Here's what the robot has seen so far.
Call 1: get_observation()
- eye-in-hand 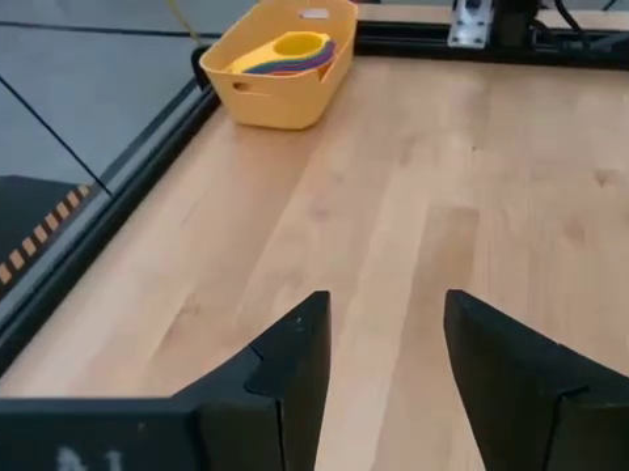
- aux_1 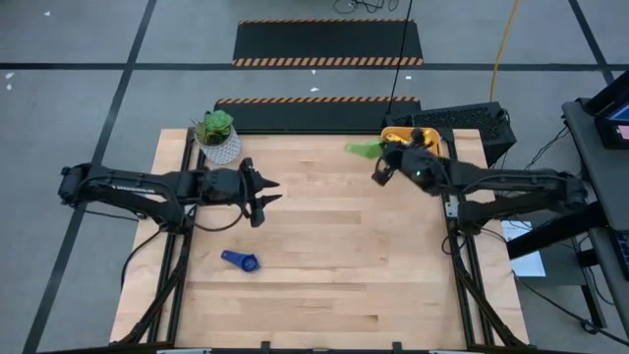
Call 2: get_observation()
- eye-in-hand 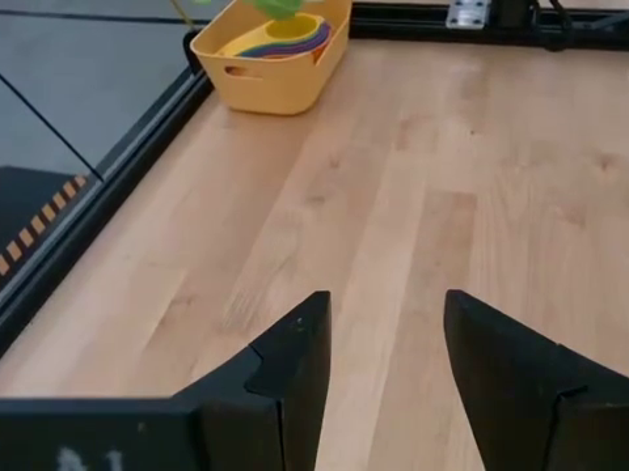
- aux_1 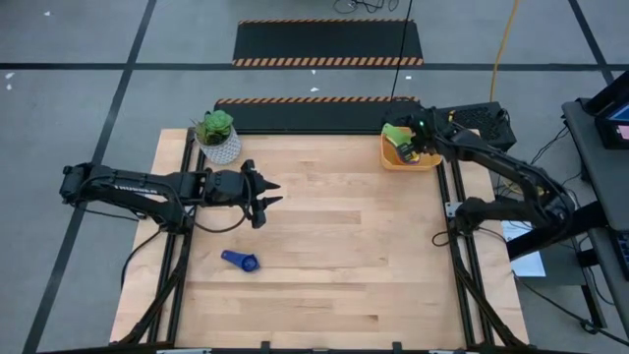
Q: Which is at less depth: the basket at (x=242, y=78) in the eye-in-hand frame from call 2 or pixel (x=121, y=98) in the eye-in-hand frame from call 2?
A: The basket at (x=242, y=78) in the eye-in-hand frame from call 2.
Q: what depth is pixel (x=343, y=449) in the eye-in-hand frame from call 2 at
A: 26.8 centimeters.
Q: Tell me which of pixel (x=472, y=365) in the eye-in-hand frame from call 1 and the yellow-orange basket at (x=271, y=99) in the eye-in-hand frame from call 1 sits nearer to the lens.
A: Pixel (x=472, y=365) in the eye-in-hand frame from call 1.
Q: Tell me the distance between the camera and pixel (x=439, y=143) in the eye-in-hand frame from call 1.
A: 46.7 centimeters.
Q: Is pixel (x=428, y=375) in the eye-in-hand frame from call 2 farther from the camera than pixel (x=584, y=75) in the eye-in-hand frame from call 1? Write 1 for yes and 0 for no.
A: 0
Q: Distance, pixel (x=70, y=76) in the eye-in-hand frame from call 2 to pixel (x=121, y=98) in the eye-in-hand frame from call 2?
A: 47.3 centimeters.
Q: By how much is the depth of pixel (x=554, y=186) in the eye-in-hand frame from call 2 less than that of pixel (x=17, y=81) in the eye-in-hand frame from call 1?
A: 223.6 centimeters.
